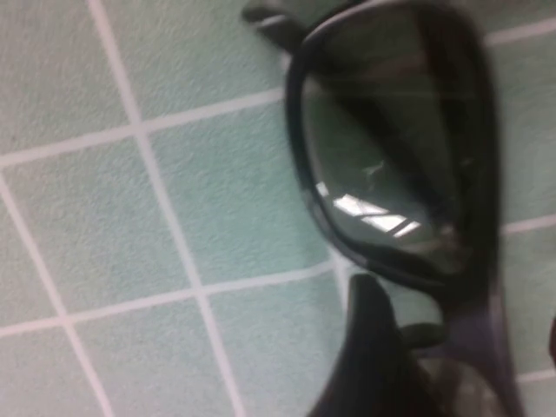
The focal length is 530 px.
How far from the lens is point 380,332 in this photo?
8.2 centimetres

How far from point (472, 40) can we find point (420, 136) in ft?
0.079

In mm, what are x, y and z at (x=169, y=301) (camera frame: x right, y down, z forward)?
(-31, 24, 154)

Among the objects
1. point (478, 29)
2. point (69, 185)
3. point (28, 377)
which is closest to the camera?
point (478, 29)

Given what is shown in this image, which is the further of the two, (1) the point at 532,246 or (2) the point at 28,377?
(2) the point at 28,377

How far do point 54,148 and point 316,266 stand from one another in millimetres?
77

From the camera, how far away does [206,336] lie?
0.519 ft

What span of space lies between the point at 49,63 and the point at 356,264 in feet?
0.303

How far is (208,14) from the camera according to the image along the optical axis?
0.125 metres

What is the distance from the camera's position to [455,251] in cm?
13.4

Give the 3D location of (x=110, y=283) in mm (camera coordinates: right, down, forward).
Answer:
(-48, 19, 154)

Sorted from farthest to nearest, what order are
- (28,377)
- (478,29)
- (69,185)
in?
1. (28,377)
2. (69,185)
3. (478,29)

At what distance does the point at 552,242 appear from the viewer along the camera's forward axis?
0.460 ft

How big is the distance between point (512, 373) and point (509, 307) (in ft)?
0.072

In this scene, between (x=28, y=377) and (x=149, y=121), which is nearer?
(x=149, y=121)

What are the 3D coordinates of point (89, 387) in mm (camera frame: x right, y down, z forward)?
(-59, 53, 168)

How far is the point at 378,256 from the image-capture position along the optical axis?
0.135 m

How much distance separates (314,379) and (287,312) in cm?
2.5

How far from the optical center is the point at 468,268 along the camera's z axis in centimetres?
13.6

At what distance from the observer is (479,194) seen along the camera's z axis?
0.130 m

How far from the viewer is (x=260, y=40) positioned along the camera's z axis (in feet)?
0.414
